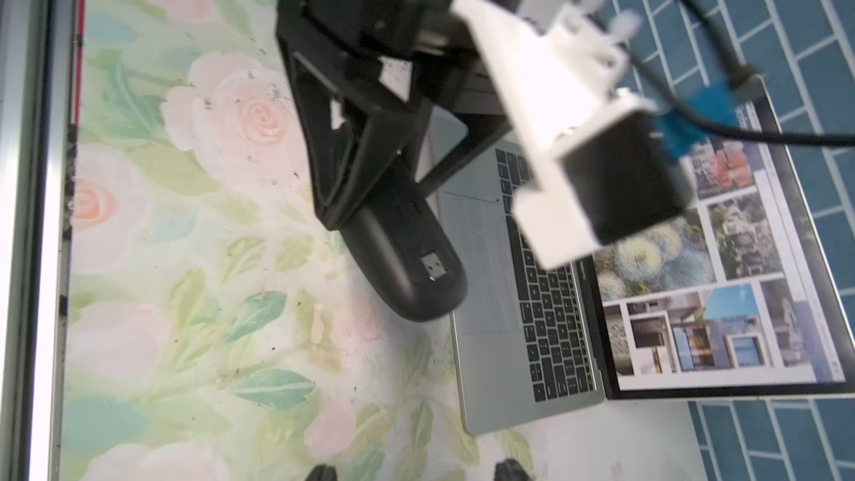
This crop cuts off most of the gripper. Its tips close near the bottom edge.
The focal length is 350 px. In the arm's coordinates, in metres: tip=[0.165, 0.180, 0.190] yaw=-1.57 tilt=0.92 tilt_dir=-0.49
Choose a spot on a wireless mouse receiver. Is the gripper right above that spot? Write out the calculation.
Wireless mouse receiver: at (435, 266)
Spot straight below the gripper: (270, 427)
Error right in the picture ≈ 0.050 m
Error up in the picture ≈ 0.082 m
Picture right, in the arm's axes = (cos(yaw), sin(yaw)) = (cos(-1.57), sin(-1.57)) = (0.001, -1.000)
Picture up, in the arm's axes = (-sin(yaw), cos(yaw)) = (1.000, 0.001)
Move = error right · picture right + error up · picture up = 0.050 · (0.001, -1.000) + 0.082 · (1.000, 0.001) = (0.082, -0.050) m
Target = tip + move = (0.165, 0.180) + (0.082, -0.050) = (0.247, 0.130) m
Length of the move = √(0.082² + (-0.050)²) = 0.096 m
Lined up (within 0.02 m)? 0.096 ≥ 0.02, so no
